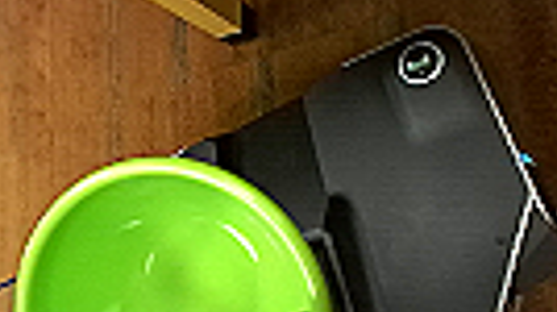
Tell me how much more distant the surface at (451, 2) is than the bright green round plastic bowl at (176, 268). about 57.7 centimeters
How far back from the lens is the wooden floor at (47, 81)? about 146.6 centimeters
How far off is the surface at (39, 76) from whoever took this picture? about 150.2 centimeters
